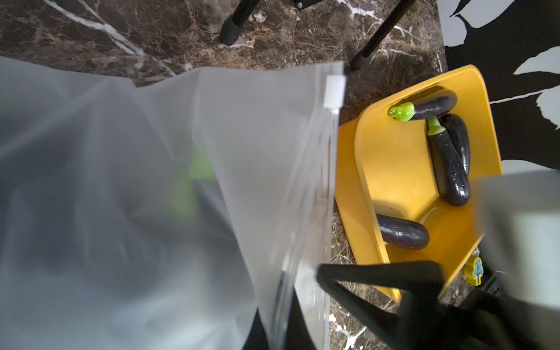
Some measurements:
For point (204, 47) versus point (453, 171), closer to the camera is point (204, 47).
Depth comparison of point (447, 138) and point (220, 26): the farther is point (447, 138).
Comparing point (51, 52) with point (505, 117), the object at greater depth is point (505, 117).
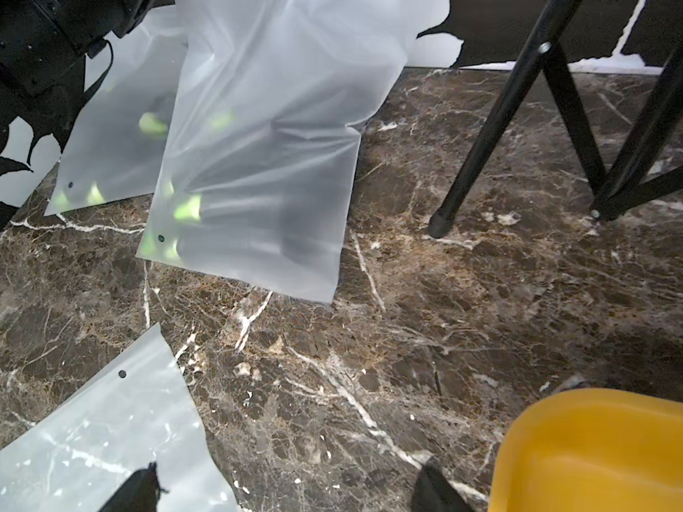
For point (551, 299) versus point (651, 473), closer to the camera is point (651, 473).
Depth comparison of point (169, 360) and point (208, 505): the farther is point (169, 360).
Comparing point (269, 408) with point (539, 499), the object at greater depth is point (269, 408).
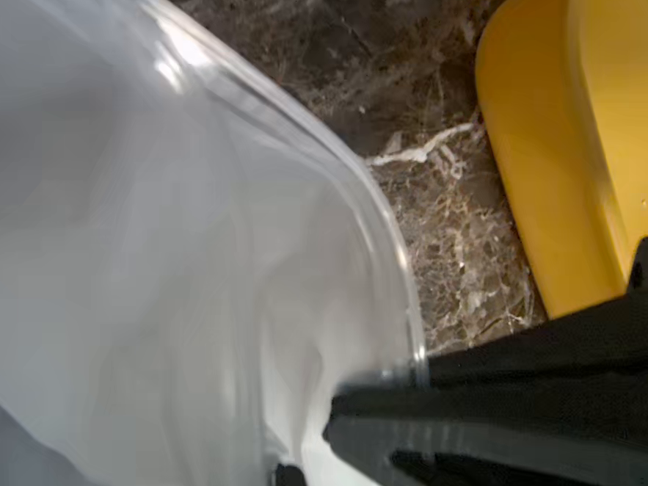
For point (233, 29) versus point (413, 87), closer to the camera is point (233, 29).
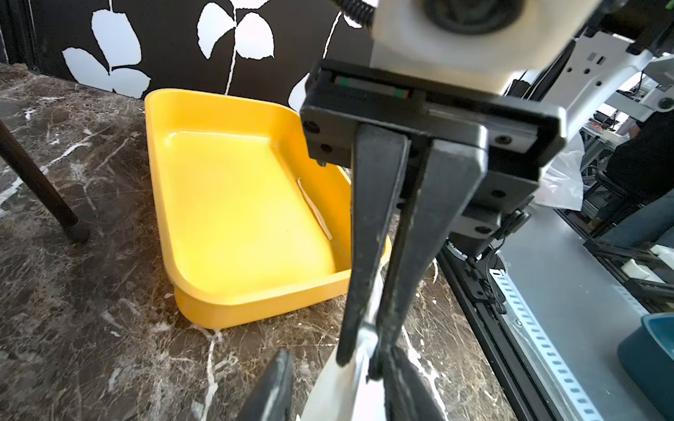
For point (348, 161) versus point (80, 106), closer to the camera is point (348, 161).
